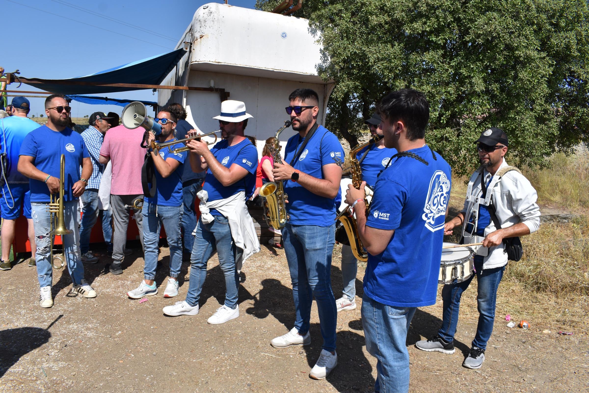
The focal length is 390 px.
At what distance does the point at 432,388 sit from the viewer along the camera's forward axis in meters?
3.22

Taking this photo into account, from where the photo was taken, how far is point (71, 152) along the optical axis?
434 centimetres

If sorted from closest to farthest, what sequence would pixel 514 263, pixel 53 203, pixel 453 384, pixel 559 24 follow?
1. pixel 453 384
2. pixel 53 203
3. pixel 514 263
4. pixel 559 24

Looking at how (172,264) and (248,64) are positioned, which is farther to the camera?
(248,64)

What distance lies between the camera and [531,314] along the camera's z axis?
15.1 feet

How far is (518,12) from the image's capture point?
6.32m

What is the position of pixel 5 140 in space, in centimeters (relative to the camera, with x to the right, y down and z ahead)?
(-391, -76, 528)

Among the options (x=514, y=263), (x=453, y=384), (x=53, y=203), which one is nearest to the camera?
(x=453, y=384)

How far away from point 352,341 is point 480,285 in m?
1.34

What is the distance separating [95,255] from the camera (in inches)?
240

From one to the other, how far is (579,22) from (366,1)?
12.5 ft

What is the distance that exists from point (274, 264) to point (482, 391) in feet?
11.4

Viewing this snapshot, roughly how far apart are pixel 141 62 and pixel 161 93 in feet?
12.7

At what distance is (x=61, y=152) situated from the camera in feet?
14.0

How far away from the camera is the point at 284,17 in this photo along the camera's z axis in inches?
289

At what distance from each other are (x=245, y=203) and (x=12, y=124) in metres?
3.70

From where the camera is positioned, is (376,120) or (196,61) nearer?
(376,120)

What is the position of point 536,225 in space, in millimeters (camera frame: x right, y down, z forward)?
(1949, 234, 3139)

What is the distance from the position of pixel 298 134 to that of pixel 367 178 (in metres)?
1.30

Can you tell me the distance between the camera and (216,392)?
3.03 meters

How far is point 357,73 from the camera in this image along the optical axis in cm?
723

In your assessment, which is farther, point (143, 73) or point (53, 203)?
point (143, 73)

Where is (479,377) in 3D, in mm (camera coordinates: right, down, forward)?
(1623, 1586, 3430)
